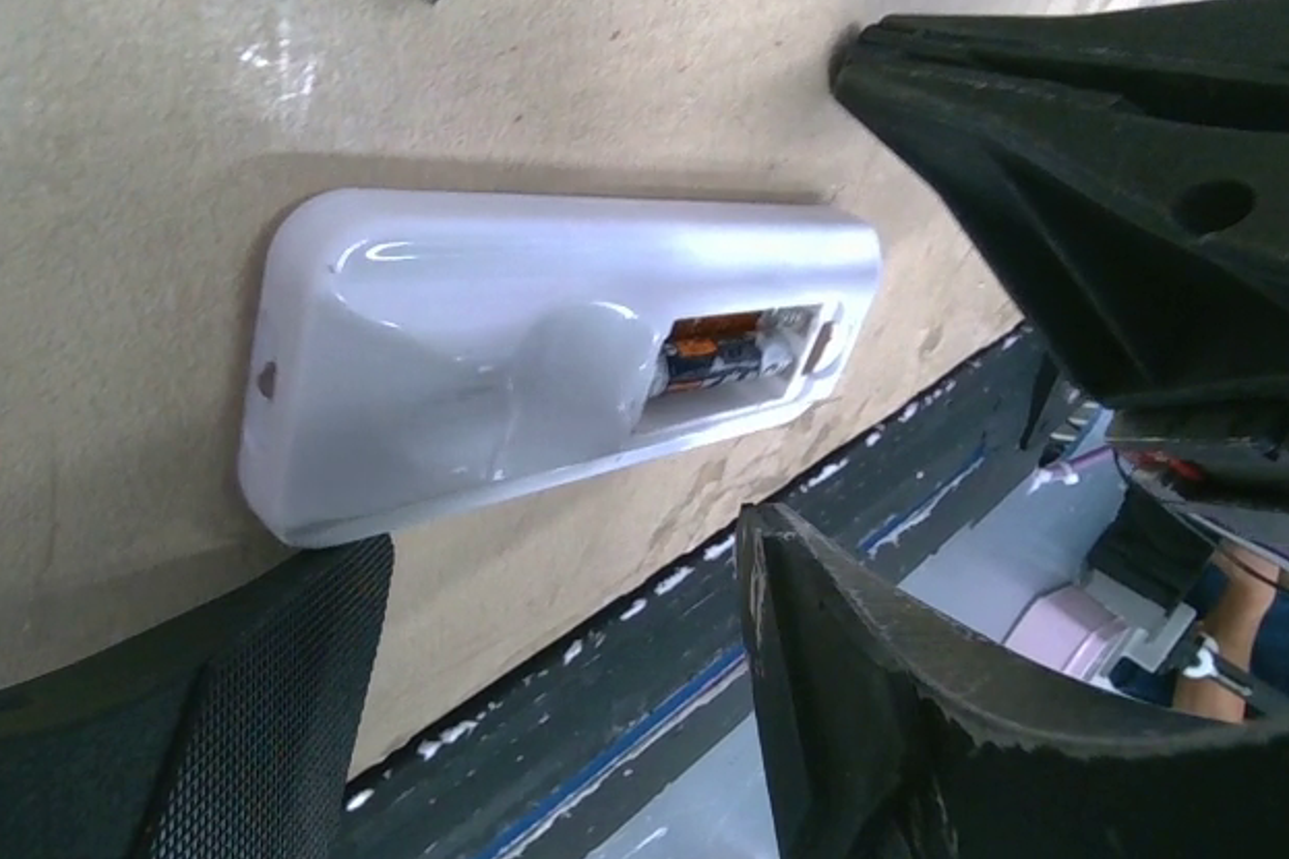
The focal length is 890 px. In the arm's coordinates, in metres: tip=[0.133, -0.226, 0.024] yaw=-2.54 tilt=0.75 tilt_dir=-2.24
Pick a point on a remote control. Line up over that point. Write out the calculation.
Remote control: at (516, 354)
Going straight down, the gripper lands at: (499, 456)
Gap right in the image ≈ -0.008 m
Gap up in the image ≈ 0.036 m
Image right, in the arm's axes = (cos(yaw), sin(yaw)) = (cos(-2.54), sin(-2.54)) = (-0.824, -0.566)
Image up, in the arm's axes = (-sin(yaw), cos(yaw)) = (0.566, -0.824)
Move = gap right × image right + gap up × image up = -0.008 × (-0.824, -0.566) + 0.036 × (0.566, -0.824) = (0.027, -0.025) m
Goal = tip + move = (0.133, -0.226) + (0.027, -0.025) = (0.160, -0.251) m
Length of the move = √(0.027² + (-0.025)²) = 0.037 m
Lined up before moving (within 0.02 m)? 0.037 ≥ 0.02, so no
